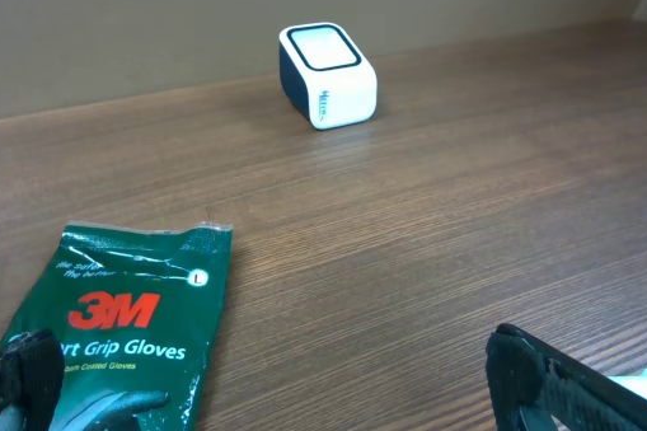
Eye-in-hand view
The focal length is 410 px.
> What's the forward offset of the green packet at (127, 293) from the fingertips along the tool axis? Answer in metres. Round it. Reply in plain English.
The remaining forward travel before the fingers are even with the green packet at (127, 293) is 0.15 metres.
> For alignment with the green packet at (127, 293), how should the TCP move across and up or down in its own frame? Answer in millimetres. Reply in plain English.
To center the green packet at (127, 293) on the tool axis, the gripper moves 102 millimetres to the left and 106 millimetres down.
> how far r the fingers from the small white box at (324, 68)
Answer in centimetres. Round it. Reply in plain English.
Measured at the fingertips, my distance to the small white box at (324, 68) is 42 centimetres.
